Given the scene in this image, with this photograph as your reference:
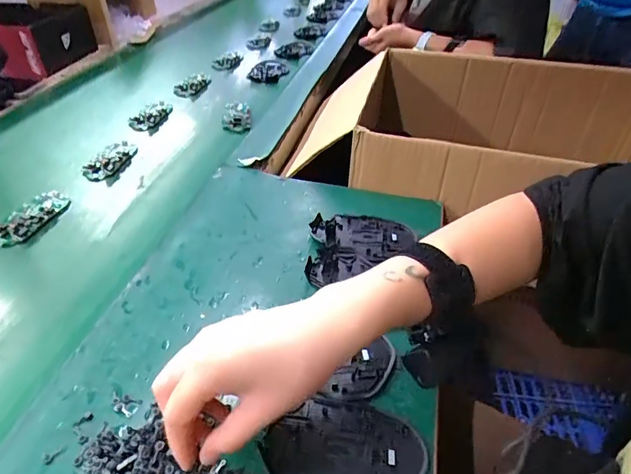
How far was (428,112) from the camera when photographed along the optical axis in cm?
99.7

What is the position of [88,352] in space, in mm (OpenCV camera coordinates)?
(-191, 97, 374)

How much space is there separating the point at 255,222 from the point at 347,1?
1.095m

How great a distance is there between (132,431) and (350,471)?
0.158 m

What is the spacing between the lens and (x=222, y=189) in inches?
22.22

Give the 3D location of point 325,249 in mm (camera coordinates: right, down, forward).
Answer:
(10, 13, 477)

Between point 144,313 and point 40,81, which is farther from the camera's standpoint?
point 40,81

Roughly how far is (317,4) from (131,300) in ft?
3.930

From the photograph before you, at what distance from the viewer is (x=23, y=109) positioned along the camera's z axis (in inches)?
29.72

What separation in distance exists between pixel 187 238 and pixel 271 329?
0.785 feet

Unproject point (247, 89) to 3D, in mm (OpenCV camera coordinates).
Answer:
(-133, -287, 877)

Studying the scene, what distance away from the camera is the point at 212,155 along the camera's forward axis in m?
0.647

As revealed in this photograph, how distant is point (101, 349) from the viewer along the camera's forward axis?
375mm

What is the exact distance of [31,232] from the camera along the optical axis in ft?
1.622

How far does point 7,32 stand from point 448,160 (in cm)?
78.8

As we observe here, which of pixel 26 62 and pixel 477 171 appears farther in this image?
pixel 26 62

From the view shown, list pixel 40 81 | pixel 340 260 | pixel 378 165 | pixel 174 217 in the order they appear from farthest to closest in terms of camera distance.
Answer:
pixel 40 81 → pixel 378 165 → pixel 174 217 → pixel 340 260

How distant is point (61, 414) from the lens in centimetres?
33.0

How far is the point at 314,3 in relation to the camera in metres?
1.345

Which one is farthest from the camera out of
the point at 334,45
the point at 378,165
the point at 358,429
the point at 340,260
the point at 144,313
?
the point at 334,45

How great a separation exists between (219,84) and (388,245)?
0.555 metres

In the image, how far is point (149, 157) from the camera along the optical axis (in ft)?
2.118

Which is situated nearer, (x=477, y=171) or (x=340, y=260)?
(x=340, y=260)
